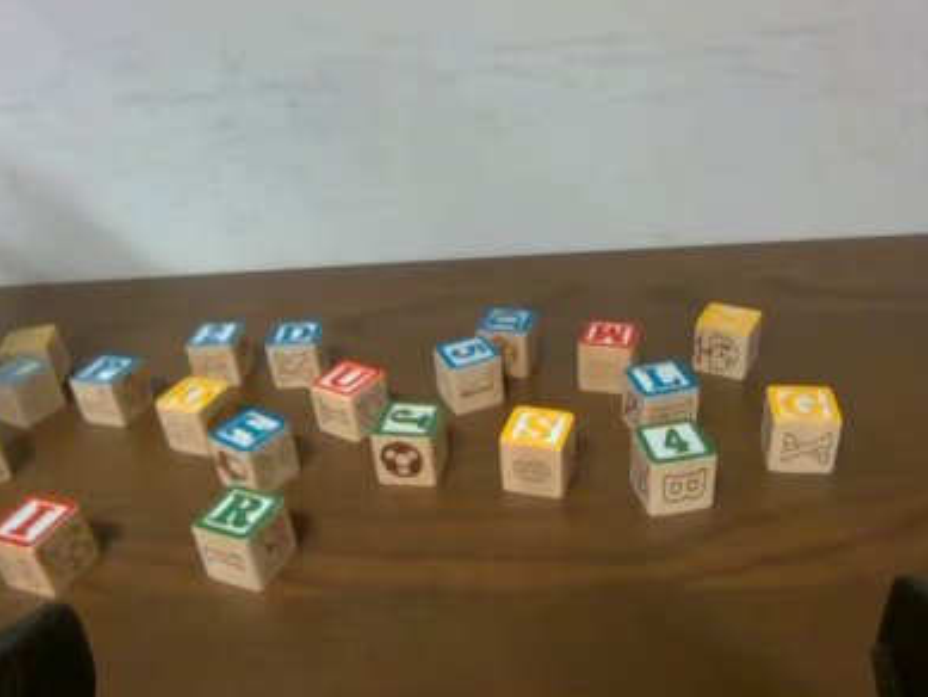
tool tip to the block @ 244,531 = 24.4 cm.
the cube @ 800,418 side-to-side offset = 15.2 cm right.
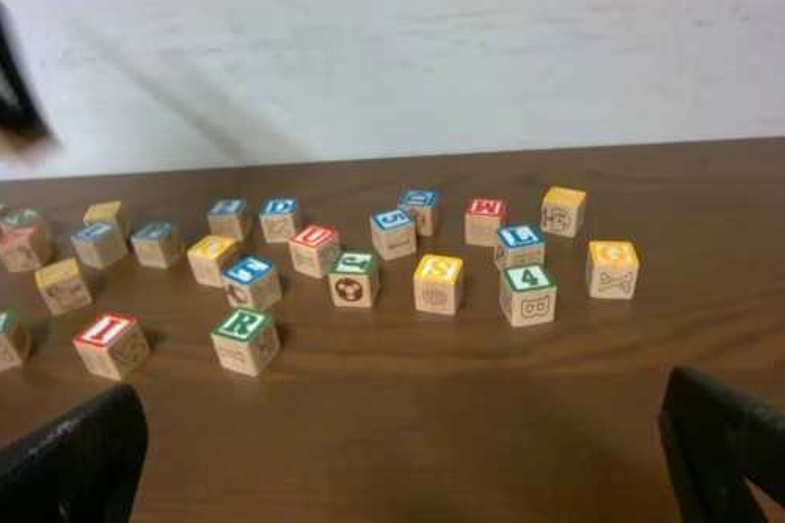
tool tip to the block @ 112,347 = 29.7 cm.
